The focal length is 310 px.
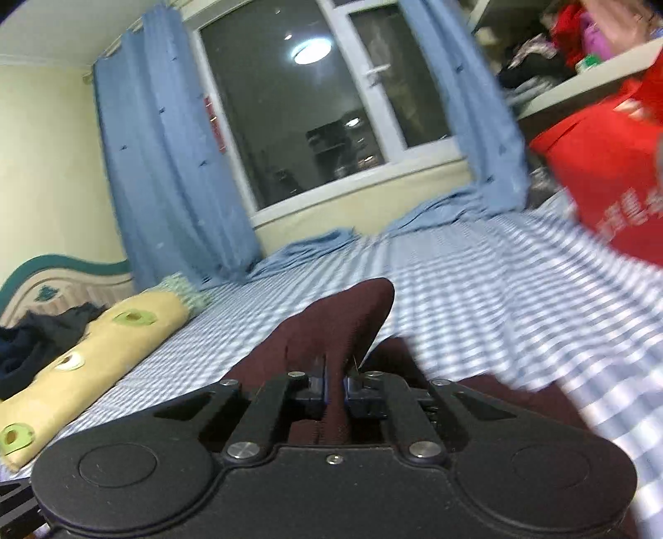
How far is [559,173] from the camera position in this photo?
0.48 m

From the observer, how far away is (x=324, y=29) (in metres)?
1.28

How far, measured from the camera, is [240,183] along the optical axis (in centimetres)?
160.1

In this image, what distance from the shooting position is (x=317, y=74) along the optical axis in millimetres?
1396

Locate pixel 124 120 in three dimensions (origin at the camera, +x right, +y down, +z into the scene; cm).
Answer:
(-134.2, -105.9, 140.7)

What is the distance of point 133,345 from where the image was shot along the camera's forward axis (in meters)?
0.80

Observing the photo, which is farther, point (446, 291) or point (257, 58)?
point (257, 58)

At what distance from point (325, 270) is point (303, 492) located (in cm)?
106.8

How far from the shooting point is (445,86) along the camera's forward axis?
1.04 meters

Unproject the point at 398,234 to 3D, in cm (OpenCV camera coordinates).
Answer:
(25.6, -21.9, 125.3)

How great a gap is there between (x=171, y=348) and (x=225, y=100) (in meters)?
1.47

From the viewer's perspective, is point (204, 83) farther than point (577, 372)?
Yes

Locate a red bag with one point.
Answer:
(601, 173)

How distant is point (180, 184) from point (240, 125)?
1.594 feet

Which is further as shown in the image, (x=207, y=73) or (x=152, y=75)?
(x=207, y=73)

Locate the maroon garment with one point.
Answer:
(347, 319)

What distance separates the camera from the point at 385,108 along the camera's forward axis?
53.63 inches

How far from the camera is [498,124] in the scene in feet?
3.09

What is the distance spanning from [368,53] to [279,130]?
0.66m
